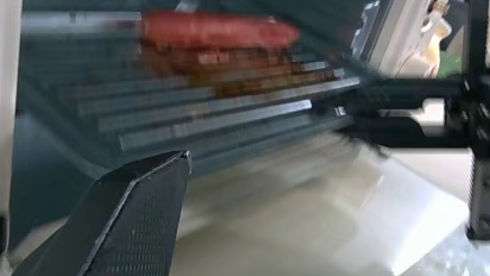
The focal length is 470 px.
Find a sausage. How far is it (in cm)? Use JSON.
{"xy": [163, 27], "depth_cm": 27.9}
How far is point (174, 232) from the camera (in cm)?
9.2
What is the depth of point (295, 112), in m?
0.251
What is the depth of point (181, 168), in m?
0.099
